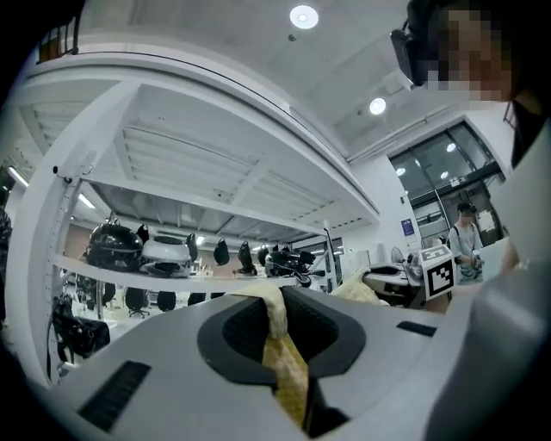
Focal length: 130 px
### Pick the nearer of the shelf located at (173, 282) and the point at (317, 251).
the shelf located at (173, 282)

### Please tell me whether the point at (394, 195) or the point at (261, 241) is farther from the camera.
the point at (394, 195)

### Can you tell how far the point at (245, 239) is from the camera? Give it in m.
1.40 m

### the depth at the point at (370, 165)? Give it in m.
3.84 m

